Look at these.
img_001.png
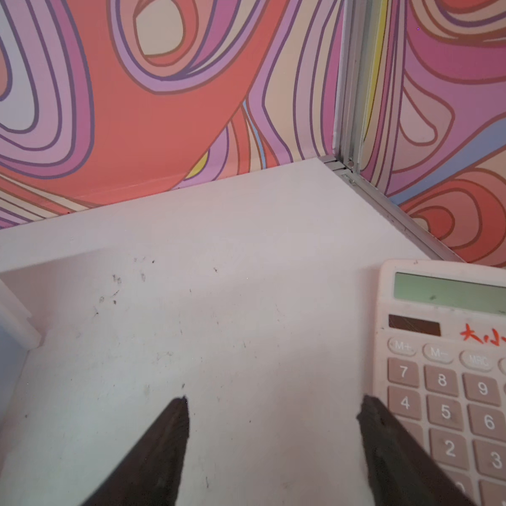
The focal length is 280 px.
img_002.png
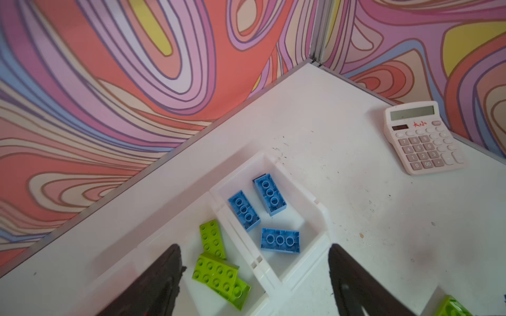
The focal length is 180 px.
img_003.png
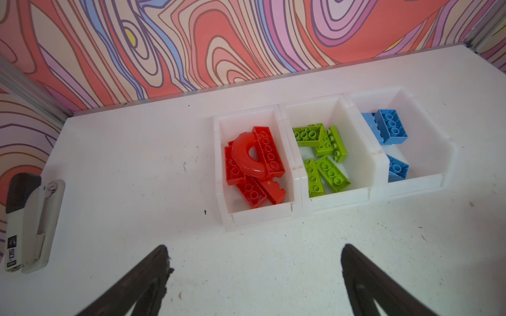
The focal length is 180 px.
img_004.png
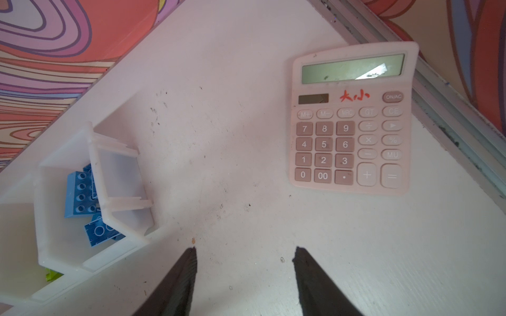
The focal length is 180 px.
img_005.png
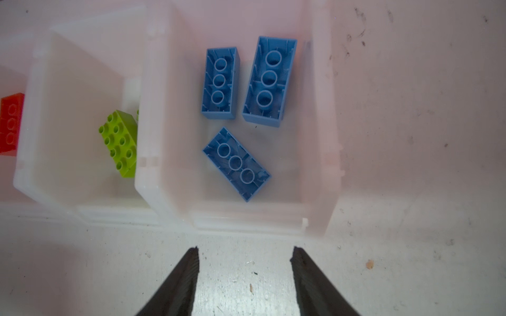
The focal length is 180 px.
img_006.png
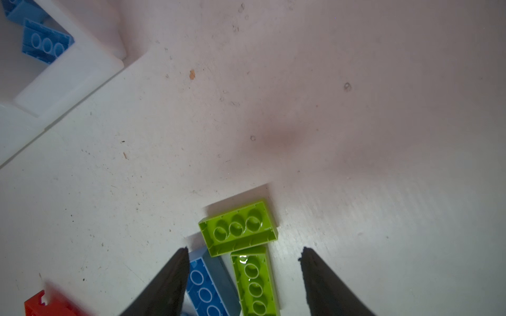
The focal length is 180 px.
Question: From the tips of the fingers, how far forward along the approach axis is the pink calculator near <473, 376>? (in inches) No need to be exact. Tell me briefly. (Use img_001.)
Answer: Roughly 2 inches.

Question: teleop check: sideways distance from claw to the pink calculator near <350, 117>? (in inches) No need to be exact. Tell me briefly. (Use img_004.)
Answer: Just about 5 inches right.

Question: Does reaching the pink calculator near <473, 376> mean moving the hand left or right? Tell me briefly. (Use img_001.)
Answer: Right.

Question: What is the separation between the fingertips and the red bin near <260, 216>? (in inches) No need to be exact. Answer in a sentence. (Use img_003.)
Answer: I'd put it at 7 inches.

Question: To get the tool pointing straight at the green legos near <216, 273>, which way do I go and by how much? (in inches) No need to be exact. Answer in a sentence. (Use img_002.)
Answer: I'd say 2 inches left and 7 inches down.

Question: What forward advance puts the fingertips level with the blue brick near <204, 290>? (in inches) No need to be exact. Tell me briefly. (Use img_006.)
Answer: 1 inch ahead.

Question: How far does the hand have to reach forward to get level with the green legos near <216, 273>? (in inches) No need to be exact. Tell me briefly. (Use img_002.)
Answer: 4 inches more.

